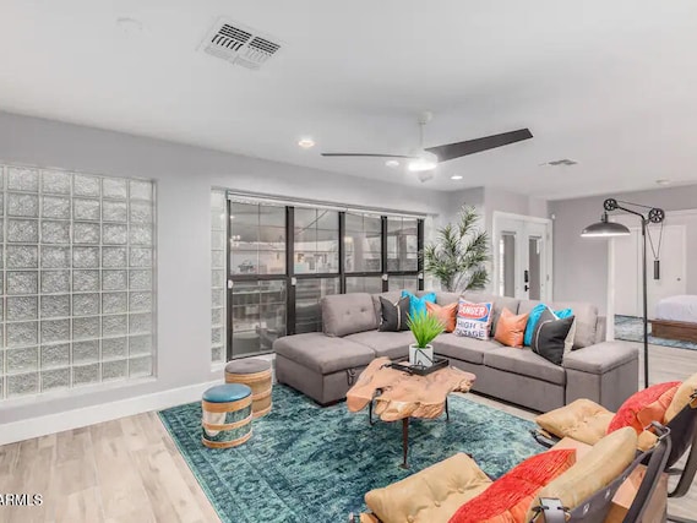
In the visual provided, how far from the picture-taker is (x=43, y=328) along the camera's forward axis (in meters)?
3.11

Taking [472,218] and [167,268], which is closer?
[167,268]

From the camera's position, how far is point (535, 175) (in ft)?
16.9

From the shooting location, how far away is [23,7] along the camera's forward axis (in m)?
1.71

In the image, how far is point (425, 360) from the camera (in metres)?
3.03

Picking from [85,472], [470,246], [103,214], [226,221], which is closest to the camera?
[85,472]

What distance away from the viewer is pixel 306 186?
15.2ft

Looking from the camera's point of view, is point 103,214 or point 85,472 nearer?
point 85,472

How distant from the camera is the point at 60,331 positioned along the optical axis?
10.5 ft

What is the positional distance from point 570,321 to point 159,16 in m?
3.70

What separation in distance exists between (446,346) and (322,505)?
2341 mm

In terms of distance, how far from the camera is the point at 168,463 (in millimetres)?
2582

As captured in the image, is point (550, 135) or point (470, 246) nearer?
point (550, 135)

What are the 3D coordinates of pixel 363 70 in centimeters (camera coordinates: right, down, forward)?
(9, -116, 227)

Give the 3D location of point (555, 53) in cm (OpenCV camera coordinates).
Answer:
(115, -116, 208)

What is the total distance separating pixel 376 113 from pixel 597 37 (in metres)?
1.45

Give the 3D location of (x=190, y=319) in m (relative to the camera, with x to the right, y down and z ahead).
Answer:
(-1.59, 0.58, 3.78)

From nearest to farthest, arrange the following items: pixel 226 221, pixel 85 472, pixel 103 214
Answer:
pixel 85 472 < pixel 103 214 < pixel 226 221

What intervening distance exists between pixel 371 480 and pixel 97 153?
11.3 ft

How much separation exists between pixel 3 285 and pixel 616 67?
461 centimetres

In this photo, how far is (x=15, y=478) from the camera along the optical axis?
2422mm

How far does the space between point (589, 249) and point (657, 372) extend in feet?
10.3

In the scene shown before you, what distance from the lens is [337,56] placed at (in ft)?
6.94
